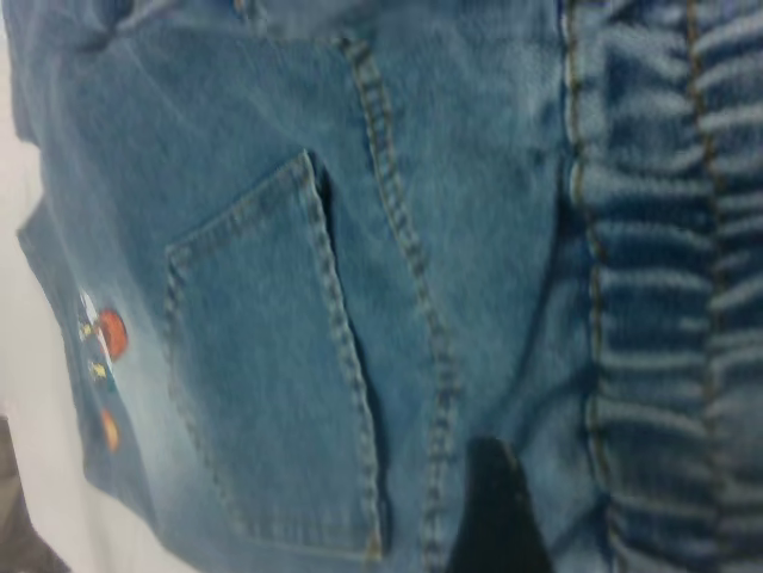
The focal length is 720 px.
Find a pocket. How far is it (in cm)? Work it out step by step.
Position in the image: (271, 393)
Opposite edges: (226, 211), (308, 549)
Span in pixels = √((308 - 226)² + (549 - 211)²) = 348 px
True span ≈ 12.1 cm
Depth = focal length × true span / span in pixels = 720 × 12.1 / 348 = 25.0 cm
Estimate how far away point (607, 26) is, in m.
0.131
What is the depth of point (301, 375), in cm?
23.6
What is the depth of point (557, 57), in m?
0.139
